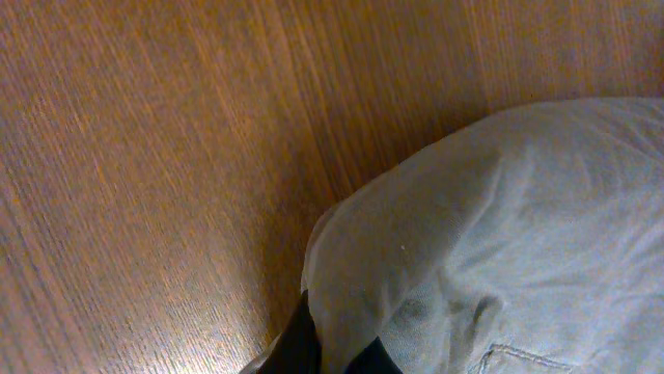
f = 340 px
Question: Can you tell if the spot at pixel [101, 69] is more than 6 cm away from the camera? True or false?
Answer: true

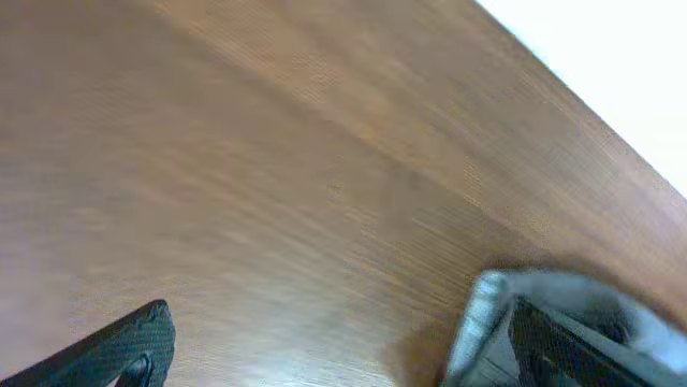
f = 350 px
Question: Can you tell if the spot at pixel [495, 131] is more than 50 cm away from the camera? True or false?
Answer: false

